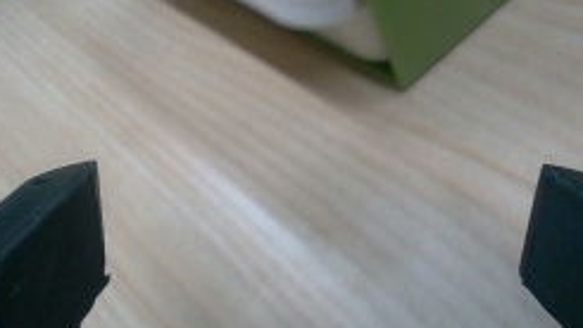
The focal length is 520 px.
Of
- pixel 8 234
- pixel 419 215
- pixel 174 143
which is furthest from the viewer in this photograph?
pixel 174 143

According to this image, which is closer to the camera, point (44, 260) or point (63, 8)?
point (44, 260)

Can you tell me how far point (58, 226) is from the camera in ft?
0.244

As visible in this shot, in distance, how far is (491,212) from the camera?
15.0 centimetres

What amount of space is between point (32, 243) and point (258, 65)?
14.0cm

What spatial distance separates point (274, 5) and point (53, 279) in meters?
0.092

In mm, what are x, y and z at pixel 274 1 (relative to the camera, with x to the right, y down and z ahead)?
(-5, -43, 136)

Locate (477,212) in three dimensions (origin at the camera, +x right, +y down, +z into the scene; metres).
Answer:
(0.053, 0.014, 0.151)

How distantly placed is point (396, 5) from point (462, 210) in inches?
2.39

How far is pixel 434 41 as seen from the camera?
6.85 inches

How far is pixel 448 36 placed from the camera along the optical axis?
0.181 metres

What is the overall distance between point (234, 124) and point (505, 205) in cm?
8.9

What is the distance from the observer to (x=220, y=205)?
158 millimetres

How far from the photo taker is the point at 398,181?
159 mm

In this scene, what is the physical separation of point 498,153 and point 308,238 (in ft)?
0.215

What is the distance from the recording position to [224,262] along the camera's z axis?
0.146m

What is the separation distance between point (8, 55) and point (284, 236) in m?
0.151

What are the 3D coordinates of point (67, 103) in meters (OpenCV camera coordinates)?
(-0.085, -0.023, 0.192)

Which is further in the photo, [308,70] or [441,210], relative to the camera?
[308,70]

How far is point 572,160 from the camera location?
15.9cm

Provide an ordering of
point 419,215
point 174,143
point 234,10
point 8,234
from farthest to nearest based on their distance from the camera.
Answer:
point 234,10 → point 174,143 → point 419,215 → point 8,234

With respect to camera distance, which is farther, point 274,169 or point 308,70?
point 308,70

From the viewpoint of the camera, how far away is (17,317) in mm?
64
